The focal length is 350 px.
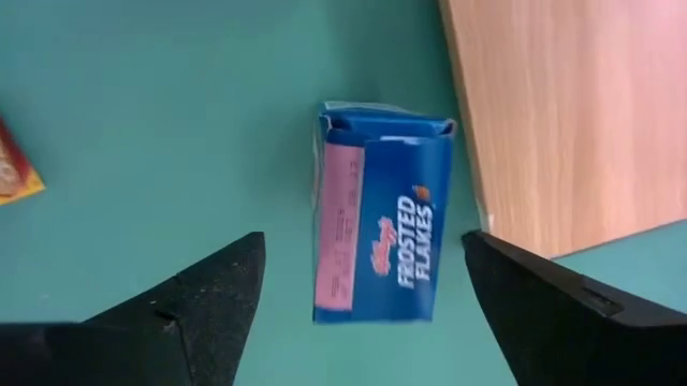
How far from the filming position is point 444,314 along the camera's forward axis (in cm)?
26.1

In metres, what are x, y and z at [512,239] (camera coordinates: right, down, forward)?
(0.097, 0.028, 0.199)

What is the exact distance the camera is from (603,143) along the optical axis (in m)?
0.187

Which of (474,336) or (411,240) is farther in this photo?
(474,336)

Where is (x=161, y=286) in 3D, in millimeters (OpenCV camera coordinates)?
(-37, 19, 70)

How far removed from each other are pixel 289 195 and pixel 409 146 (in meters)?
0.143

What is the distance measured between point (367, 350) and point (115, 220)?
0.199 metres

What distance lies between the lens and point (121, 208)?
0.224m

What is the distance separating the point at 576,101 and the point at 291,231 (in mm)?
182

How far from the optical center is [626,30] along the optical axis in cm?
17.3

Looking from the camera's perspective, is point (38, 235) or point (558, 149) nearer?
point (558, 149)

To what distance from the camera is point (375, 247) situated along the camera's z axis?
104 millimetres

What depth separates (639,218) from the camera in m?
0.201

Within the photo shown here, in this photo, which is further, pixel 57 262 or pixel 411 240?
pixel 57 262

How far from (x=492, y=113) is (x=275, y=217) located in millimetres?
145

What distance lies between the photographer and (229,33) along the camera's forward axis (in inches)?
7.94

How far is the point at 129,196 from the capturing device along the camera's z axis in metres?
0.222

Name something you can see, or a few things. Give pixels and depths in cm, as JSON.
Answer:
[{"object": "light-wood shelf", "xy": [558, 107], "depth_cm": 18.1}]
